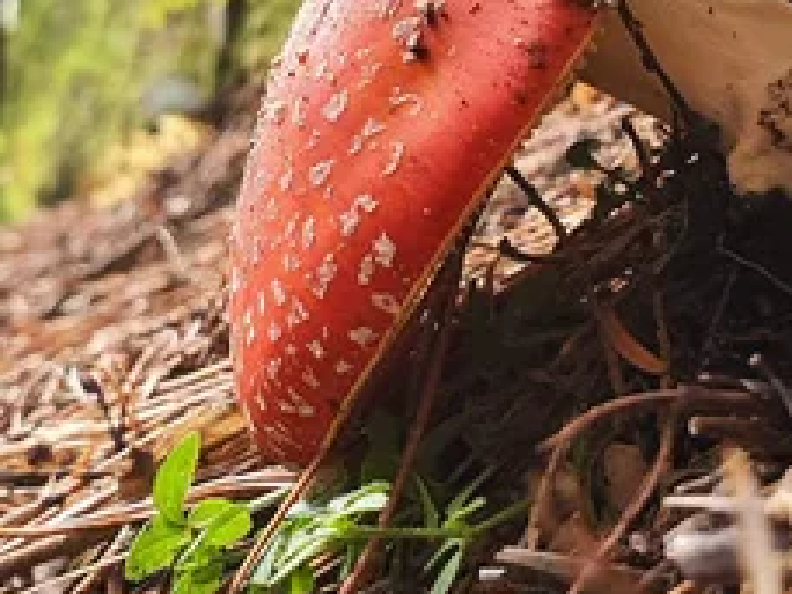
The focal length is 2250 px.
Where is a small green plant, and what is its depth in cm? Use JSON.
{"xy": [300, 540], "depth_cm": 28.1}
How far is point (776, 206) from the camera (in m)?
0.29
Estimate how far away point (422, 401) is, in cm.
29.5
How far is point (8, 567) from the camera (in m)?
0.33
